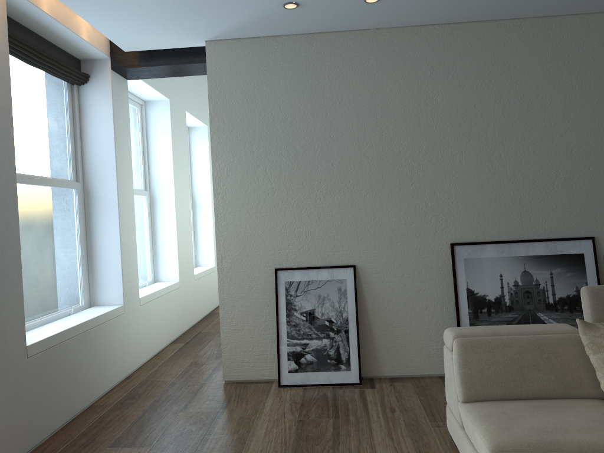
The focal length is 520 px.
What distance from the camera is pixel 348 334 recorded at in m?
4.42

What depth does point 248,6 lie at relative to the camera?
3.87 metres

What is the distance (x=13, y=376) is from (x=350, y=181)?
2.86m

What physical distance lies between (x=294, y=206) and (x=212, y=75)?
135 centimetres

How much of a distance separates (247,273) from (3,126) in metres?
2.17

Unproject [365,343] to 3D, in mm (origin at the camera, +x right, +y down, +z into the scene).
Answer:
(548, 1013, 4524)

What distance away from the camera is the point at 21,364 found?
3317mm

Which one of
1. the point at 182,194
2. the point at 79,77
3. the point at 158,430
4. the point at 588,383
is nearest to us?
the point at 588,383

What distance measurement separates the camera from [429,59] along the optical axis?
4438mm

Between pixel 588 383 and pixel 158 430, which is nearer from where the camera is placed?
pixel 588 383

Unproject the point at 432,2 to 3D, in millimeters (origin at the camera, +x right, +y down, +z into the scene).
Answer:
(991, -1697, 3966)

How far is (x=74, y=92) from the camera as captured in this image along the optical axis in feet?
16.0

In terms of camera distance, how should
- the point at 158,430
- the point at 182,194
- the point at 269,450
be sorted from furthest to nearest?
the point at 182,194
the point at 158,430
the point at 269,450

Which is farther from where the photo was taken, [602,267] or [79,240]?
[79,240]

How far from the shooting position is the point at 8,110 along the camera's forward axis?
331 cm

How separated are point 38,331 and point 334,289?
231cm

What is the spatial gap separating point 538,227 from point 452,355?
1.92 meters

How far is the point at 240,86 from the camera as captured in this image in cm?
454

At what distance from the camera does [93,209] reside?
494 cm

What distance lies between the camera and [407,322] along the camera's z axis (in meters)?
4.50

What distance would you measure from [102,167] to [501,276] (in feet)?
12.2

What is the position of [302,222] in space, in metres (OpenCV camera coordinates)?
(0.01, -0.04, 4.53)

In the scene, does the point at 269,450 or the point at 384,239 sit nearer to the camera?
the point at 269,450
